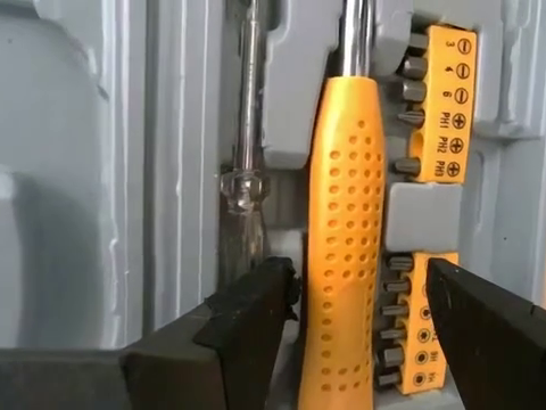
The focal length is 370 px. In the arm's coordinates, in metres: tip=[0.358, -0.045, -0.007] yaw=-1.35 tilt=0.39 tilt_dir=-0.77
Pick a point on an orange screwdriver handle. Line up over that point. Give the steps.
Orange screwdriver handle: at (345, 229)
Where the gripper would land: (358, 272)
Error right in the image ~ -0.007 m
Error up in the image ~ 0.015 m
Image right, in the arm's axes = (cos(yaw), sin(yaw)) = (cos(-1.35), sin(-1.35)) = (0.219, -0.976)
Image up, in the arm's axes = (-sin(yaw), cos(yaw)) = (0.976, 0.219)
Move = error right * image right + error up * image up = -0.007 * (0.219, -0.976) + 0.015 * (0.976, 0.219) = (0.013, 0.010) m
Goal = tip + move = (0.358, -0.045) + (0.013, 0.010) = (0.371, -0.035) m
Distance to move = sqrt(0.013**2 + 0.010**2) = 0.016 m
Already lined up (within 0.02 m)? 0.016 < 0.02, so yes
